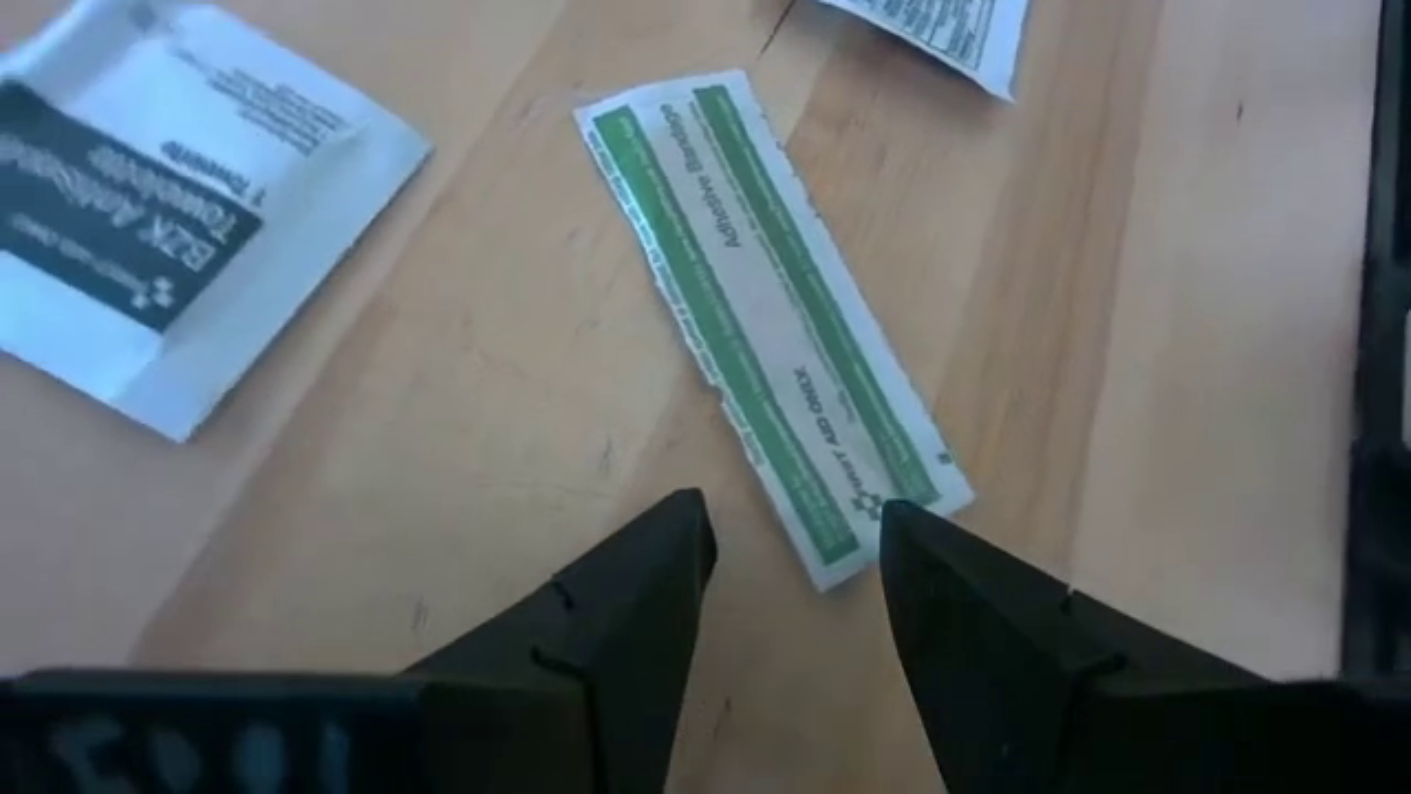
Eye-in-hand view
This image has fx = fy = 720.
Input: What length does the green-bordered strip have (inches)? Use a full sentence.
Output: From one end to the other, the green-bordered strip is roughly 2.7 inches.
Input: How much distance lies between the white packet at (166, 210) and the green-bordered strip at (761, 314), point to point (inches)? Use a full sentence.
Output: The estimated distance from the green-bordered strip to the white packet is 3.0 inches.
